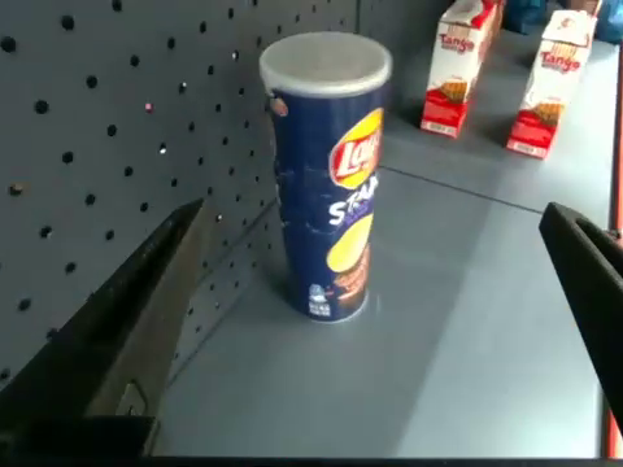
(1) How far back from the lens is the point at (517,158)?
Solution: 0.492 m
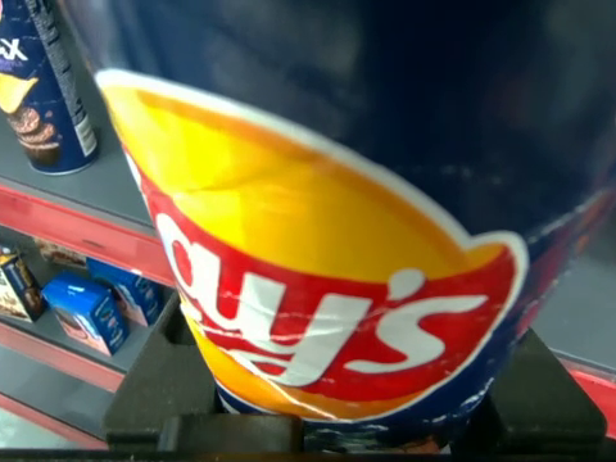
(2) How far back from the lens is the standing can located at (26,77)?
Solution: 0.332 m
